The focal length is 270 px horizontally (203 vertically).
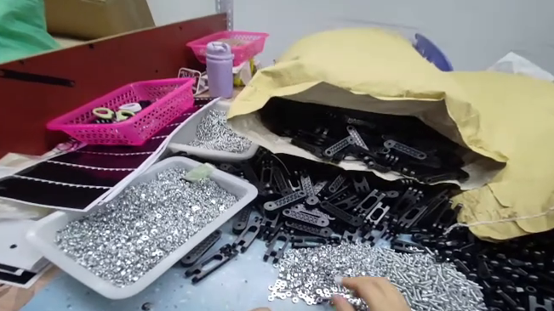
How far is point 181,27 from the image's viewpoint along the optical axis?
0.806m

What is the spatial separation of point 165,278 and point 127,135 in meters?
0.314

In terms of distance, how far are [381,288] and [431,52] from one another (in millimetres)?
1320

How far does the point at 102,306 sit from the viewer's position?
286 millimetres

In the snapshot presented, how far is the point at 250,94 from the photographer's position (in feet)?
1.474

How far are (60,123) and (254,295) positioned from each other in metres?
0.502

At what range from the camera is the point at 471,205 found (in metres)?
0.412

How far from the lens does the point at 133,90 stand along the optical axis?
649mm

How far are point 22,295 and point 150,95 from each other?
556mm

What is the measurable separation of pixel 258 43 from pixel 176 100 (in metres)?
0.512

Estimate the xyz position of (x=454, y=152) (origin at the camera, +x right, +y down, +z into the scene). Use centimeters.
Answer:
(34.0, -0.5, 51.5)

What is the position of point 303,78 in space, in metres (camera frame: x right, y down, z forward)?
(0.044, -0.167, 0.474)

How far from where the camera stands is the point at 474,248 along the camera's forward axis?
0.366 metres

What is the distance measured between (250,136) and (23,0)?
82.7 cm

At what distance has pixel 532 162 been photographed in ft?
1.407

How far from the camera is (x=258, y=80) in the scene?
0.463 m

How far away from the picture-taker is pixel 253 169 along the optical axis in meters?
0.467

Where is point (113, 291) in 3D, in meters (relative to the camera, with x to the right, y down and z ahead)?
(-0.168, 0.186, 0.254)
